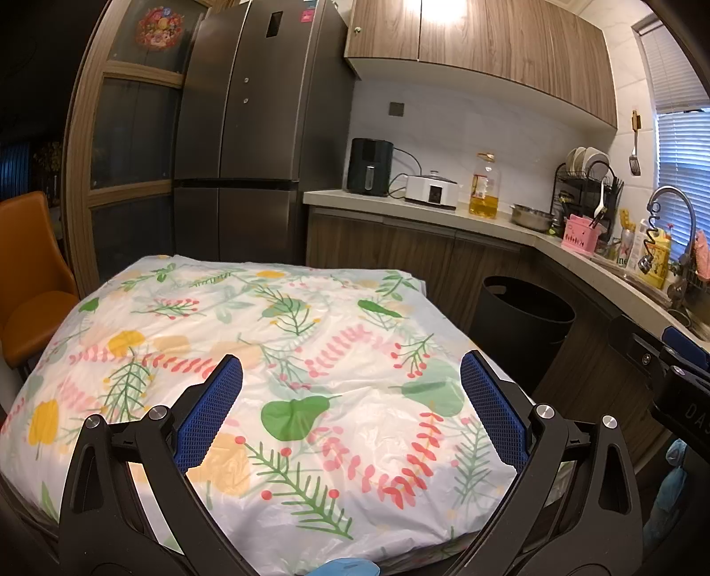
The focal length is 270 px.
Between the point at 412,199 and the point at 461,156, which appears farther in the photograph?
the point at 461,156

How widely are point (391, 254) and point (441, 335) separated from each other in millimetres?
669

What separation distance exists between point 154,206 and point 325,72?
1048 millimetres

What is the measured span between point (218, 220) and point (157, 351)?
93.6cm

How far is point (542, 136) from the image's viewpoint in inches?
45.15

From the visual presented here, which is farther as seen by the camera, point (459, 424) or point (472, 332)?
point (472, 332)

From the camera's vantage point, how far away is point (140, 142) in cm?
86.0

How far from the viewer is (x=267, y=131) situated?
0.887 metres

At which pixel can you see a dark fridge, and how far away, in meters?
(249, 132), 0.902 meters

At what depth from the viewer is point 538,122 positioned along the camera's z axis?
1122mm

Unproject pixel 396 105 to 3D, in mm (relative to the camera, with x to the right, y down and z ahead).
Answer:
(255, -1039, 1325)

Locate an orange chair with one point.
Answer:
[31, 283]

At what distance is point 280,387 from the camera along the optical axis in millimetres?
285

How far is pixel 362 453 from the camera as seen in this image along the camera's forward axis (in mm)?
229

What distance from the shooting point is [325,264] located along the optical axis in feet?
3.837

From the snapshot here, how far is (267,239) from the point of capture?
1050 millimetres

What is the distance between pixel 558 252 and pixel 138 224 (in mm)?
1747

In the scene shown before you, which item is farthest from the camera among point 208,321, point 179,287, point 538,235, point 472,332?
point 538,235

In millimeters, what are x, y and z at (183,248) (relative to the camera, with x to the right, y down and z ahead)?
(-869, -175, 1189)
